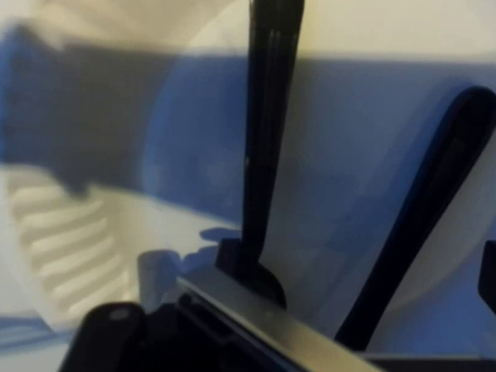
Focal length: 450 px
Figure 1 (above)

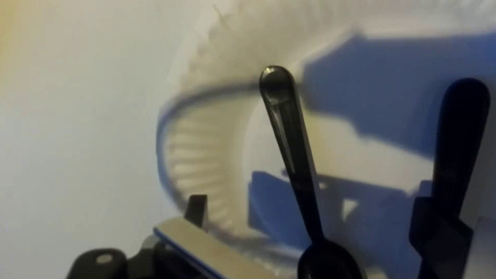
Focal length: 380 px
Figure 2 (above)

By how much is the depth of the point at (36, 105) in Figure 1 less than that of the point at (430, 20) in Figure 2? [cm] 3.8
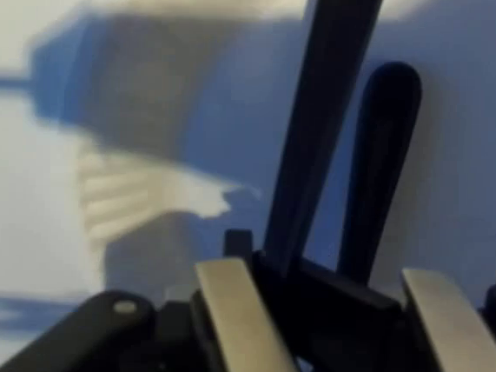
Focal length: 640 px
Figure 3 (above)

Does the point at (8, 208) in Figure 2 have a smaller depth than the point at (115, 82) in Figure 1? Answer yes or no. no
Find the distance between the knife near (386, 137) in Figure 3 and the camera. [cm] 22.0
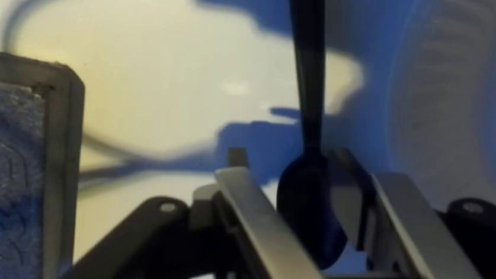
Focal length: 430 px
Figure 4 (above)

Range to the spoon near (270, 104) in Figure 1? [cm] 13.8
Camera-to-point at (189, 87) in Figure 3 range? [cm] 21.4
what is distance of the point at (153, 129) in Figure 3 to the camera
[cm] 21.6
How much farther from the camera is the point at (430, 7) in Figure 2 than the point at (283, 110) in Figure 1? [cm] 2.1
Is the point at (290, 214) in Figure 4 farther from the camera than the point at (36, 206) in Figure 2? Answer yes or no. no
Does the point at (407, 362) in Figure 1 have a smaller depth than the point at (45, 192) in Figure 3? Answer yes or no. yes
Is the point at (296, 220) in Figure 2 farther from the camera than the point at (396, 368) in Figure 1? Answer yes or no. yes
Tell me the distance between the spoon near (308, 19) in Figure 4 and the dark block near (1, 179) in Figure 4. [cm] 14.8
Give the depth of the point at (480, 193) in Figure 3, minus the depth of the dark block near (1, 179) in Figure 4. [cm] 6.0
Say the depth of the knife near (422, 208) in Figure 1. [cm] 16.0
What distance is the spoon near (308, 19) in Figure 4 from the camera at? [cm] 17.3
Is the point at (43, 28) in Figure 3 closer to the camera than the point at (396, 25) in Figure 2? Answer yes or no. no
